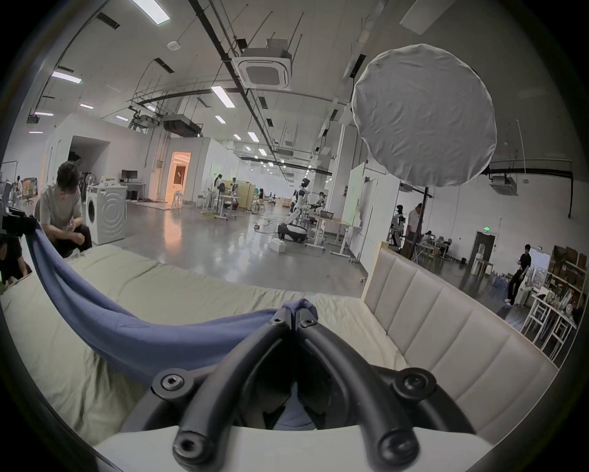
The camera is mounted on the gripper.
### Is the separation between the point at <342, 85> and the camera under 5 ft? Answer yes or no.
no

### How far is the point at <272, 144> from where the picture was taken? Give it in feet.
23.2

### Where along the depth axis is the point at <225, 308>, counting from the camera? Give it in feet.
2.2

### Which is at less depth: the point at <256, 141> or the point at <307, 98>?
point at <307, 98>

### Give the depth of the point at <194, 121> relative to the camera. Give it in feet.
17.0

